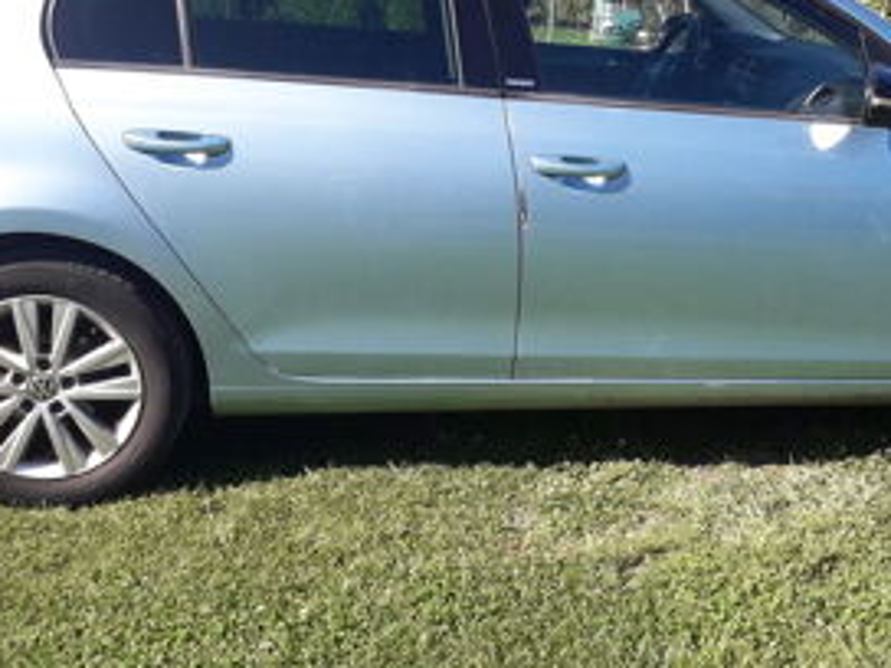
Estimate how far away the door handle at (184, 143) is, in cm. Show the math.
Edge pixels: (123, 143), (232, 146)
Real size ≈ 23.7 cm
Size in pixels = sqrt((232 - 123)^2 + (146 - 143)^2) = 109 px
Focal length ≈ 1230 px
Distance = focal length * real size / size in pixels = 1230 * 23.7 / 109 = 267.4 cm
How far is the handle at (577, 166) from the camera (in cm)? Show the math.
Edge pixels: (530, 165), (625, 170)
Real size ≈ 21.6 cm
Size in pixels = sqrt((625 - 530)^2 + (170 - 165)^2) = 95 px
Distance = focal length * real size / size in pixels = 1230 * 21.6 / 95 = 279.7 cm
